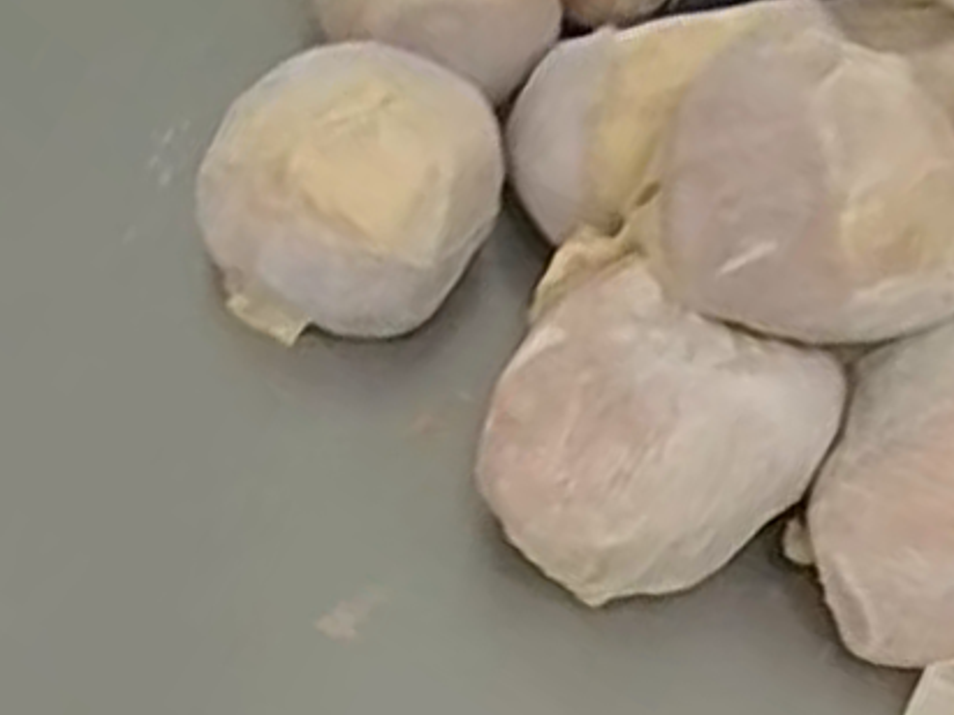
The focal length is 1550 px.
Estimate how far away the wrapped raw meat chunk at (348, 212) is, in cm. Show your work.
Edge pixels: (194, 194), (501, 192)
True size: about 13.4 cm
Size in the image = sqrt((501 - 194)^2 + (194 - 192)^2) = 307 px
Distance = focal length * true size / size in the image = 1550 * 13.4 / 307 = 67.7 cm
